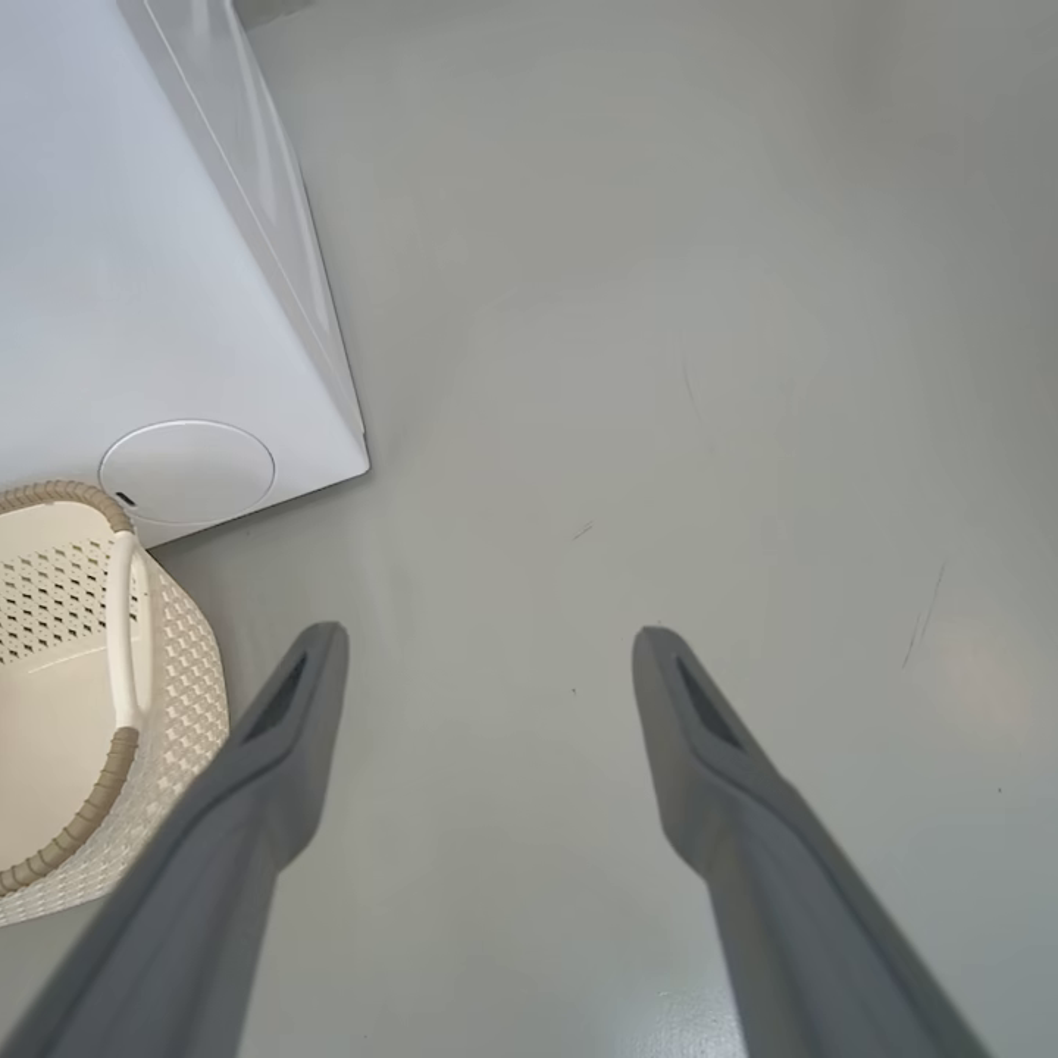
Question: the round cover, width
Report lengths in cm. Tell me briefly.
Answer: roughly 10.5 centimetres

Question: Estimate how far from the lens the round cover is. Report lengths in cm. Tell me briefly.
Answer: Close to 45.6 centimetres.

